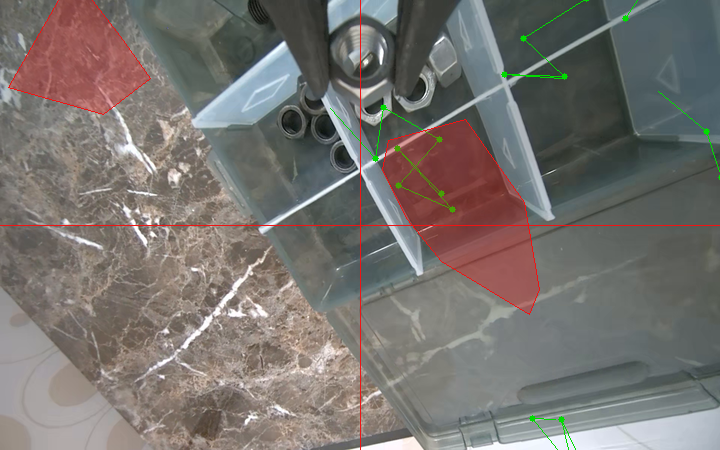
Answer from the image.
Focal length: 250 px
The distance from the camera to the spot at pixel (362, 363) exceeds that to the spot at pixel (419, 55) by 13.5 centimetres.
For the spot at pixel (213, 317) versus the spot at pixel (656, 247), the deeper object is the spot at pixel (213, 317).
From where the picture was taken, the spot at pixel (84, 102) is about 20.8 centimetres away.
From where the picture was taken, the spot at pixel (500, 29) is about 14.7 centimetres away.
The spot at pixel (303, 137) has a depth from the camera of 18.4 centimetres.
